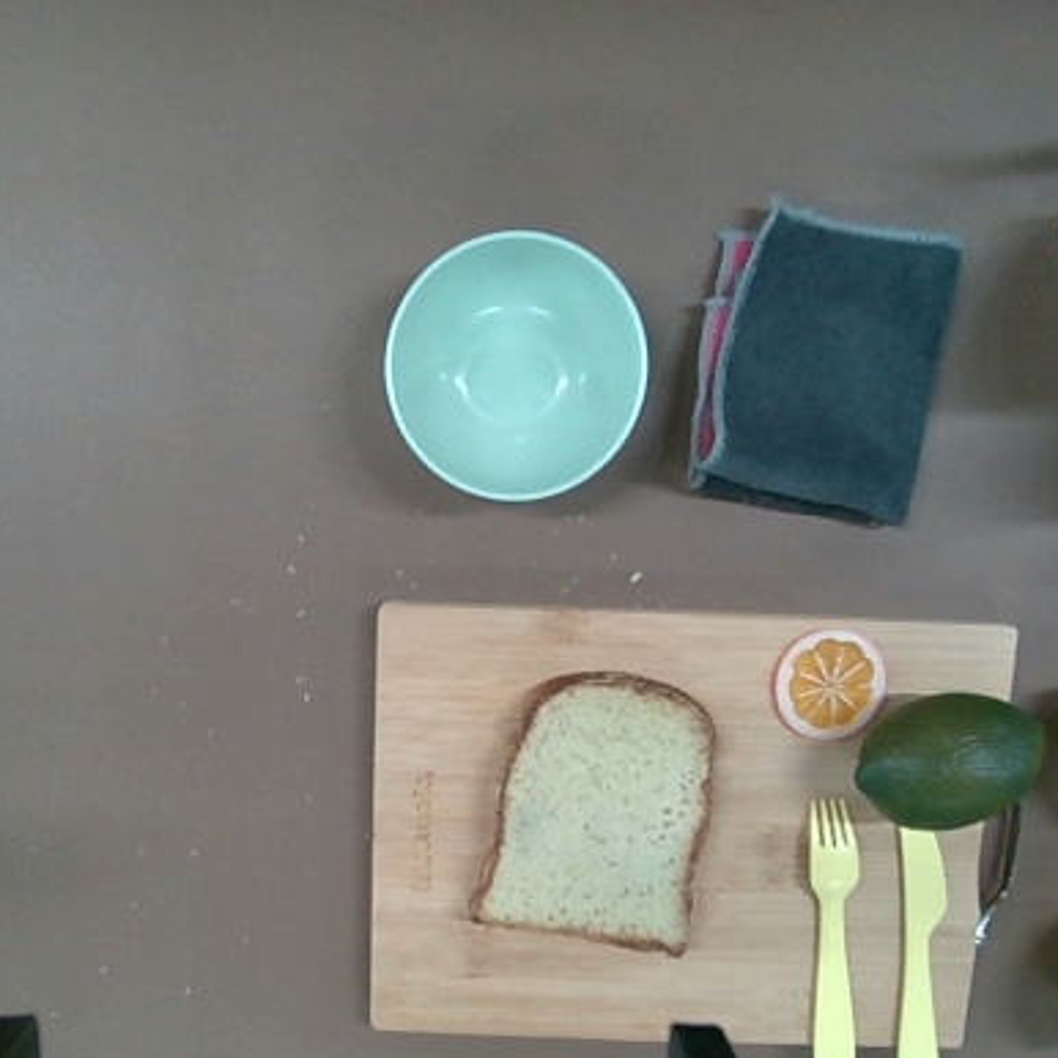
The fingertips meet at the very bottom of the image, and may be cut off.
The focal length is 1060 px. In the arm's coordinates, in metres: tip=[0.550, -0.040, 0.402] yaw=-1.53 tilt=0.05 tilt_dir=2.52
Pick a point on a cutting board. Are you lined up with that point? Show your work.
Cutting board: pixel (461, 670)
Going straight down, the gripper lands at: (429, 660)
Error right in the picture ≈ 0.017 m
Error up in the picture ≈ -0.006 m
Picture right, in the arm's axes = (cos(yaw), sin(yaw)) = (cos(-1.53), sin(-1.53)) = (0.041, -0.999)
Picture up, in the arm's axes = (-sin(yaw), cos(yaw)) = (0.999, 0.041)
Move = error right · picture right + error up · picture up = 0.017 · (0.041, -0.999) + (-0.006) · (0.999, 0.041) = (-0.005, -0.017) m
New position = tip + move = (0.550, -0.040) + (-0.005, -0.017) = (0.545, -0.057) m
Length of the move = √((-0.005)² + (-0.017)²) = 0.018 m
Lined up (within 0.02 m)? 0.018 < 0.02, so yes
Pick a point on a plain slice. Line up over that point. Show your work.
Plain slice: pixel (607, 793)
Going straight down, the gripper lands at: (429, 660)
Error right in the picture ≈ 0.090 m
Error up in the picture ≈ -0.068 m
Picture right, in the arm's axes = (cos(yaw), sin(yaw)) = (cos(-1.53), sin(-1.53)) = (0.041, -0.999)
Picture up, in the arm's axes = (-sin(yaw), cos(yaw)) = (0.999, 0.041)
Move = error right · picture right + error up · picture up = 0.090 · (0.041, -0.999) + (-0.068) · (0.999, 0.041) = (-0.064, -0.093) m
New position = tip + move = (0.550, -0.040) + (-0.064, -0.093) = (0.486, -0.133) m
Length of the move = √((-0.064)² + (-0.093)²) = 0.113 m
Lined up before the move (within 0.02 m)? 0.113 ≥ 0.02, so no
